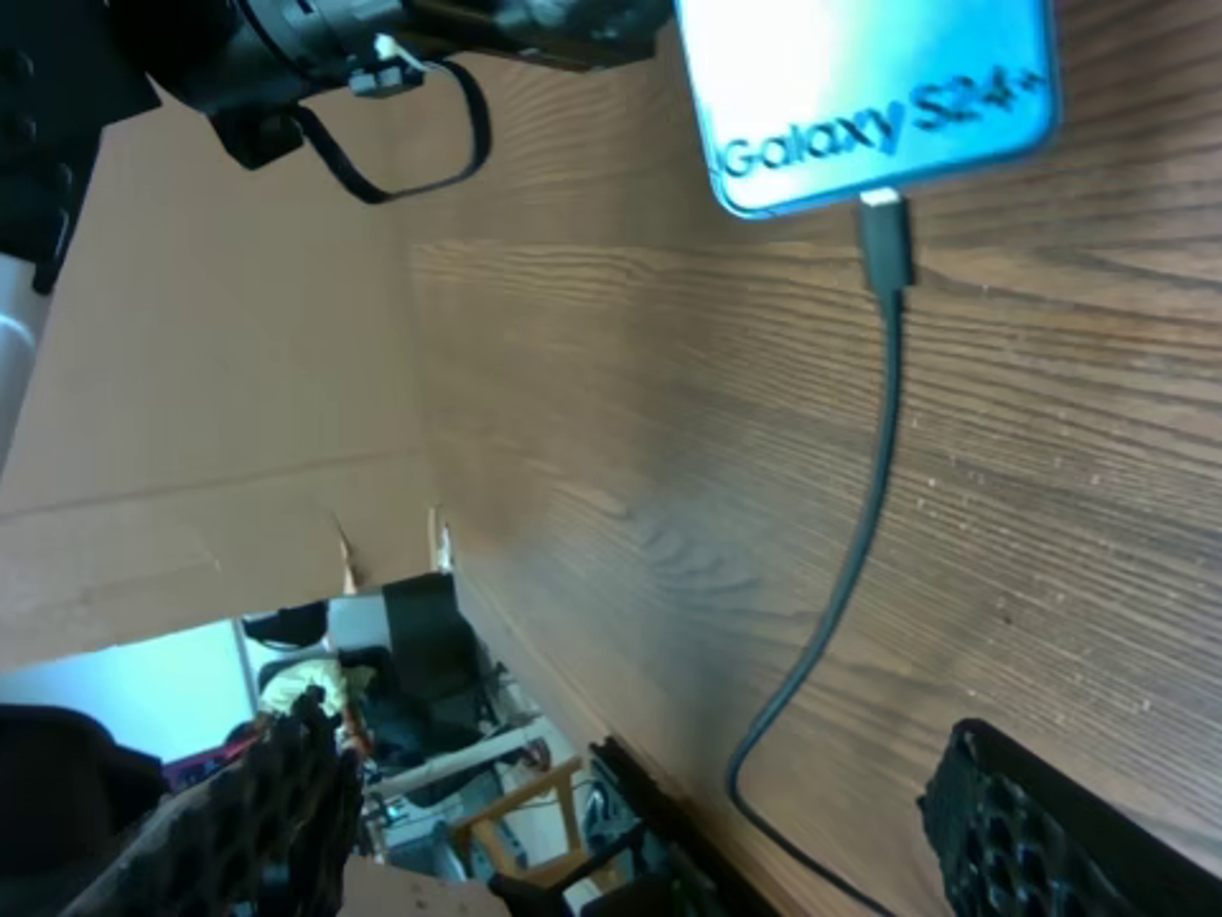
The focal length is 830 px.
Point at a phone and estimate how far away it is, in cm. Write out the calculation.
Location: (861, 92)
Opposite edges: (698, 109), (1057, 109)
Size in pixels = 1057 - 698 = 359 px
True size: about 7.7 cm
Depth = focal length * true size / size in pixels = 830 * 7.7 / 359 = 17.8 cm
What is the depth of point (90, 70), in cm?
20.1
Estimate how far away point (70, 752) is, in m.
0.31
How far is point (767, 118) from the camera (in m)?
0.19
